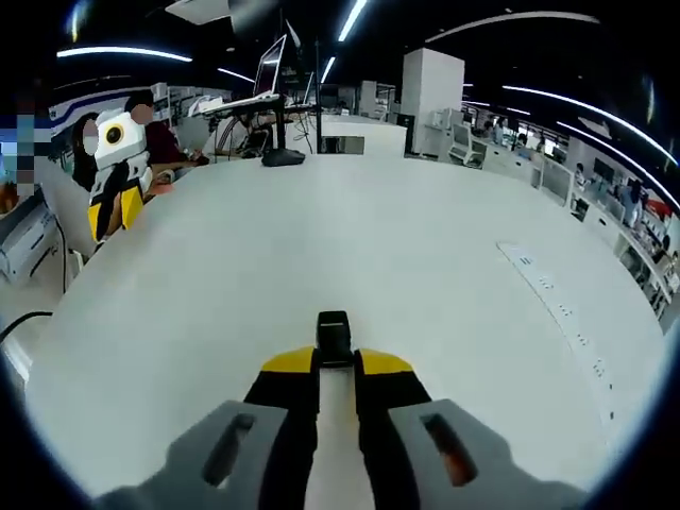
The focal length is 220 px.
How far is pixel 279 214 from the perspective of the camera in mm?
283

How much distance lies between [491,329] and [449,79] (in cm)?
525.1

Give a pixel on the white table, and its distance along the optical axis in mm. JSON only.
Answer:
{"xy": [425, 244], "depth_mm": 246}

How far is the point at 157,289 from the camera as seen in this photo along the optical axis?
0.161 m

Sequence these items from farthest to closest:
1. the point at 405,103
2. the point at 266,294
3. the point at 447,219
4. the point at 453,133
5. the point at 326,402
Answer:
the point at 405,103, the point at 453,133, the point at 447,219, the point at 266,294, the point at 326,402

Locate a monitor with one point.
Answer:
(268, 66)

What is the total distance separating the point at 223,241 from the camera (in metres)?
0.228

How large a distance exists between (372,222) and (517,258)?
212mm

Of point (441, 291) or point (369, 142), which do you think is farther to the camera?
point (369, 142)

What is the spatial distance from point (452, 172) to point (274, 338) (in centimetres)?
58.6

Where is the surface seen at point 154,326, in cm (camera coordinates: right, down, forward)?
(-15.0, 5.9, 13.0)

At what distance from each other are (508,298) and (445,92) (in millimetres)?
5073

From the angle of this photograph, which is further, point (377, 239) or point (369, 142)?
point (369, 142)

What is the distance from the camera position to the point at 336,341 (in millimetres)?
135

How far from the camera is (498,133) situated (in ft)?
10.468

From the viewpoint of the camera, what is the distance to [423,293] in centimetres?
18.5

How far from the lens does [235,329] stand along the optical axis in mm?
144

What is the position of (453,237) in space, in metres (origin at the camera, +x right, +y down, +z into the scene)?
(0.149, -0.022, 0.265)

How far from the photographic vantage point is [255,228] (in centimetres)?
25.3
